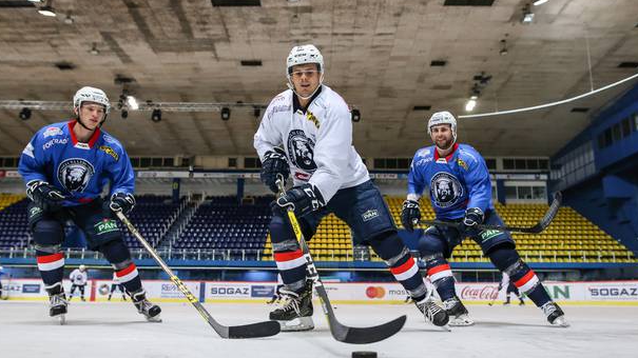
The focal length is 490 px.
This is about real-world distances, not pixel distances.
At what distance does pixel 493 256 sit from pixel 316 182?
7.74ft

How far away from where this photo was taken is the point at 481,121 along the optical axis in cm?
2022

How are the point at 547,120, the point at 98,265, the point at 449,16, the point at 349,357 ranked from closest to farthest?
the point at 349,357 < the point at 449,16 < the point at 98,265 < the point at 547,120

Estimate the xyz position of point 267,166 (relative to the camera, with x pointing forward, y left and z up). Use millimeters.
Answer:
(3463, 363, 85)

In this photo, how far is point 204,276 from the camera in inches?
704

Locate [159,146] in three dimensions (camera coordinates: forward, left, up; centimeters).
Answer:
(2400, 777, 157)

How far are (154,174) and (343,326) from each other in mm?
24599

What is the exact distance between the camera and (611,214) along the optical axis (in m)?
21.0

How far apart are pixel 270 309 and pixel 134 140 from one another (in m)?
14.2

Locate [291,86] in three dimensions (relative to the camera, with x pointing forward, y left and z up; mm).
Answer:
(3458, 193, 647)

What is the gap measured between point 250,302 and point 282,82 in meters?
7.11

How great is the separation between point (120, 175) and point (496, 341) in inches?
130

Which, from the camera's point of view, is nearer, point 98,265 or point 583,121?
point 98,265

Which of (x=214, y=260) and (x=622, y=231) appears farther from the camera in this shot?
(x=622, y=231)

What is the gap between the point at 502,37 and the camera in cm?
1357

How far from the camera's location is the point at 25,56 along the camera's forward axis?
574 inches

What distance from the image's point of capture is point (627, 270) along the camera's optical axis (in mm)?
15788

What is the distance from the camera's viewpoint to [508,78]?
16.2 metres

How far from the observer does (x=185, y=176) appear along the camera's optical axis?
25.4m

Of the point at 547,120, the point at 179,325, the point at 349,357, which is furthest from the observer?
the point at 547,120

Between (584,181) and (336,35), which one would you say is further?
(584,181)

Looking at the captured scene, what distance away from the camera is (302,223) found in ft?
11.9

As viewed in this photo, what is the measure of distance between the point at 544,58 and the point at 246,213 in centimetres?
1418
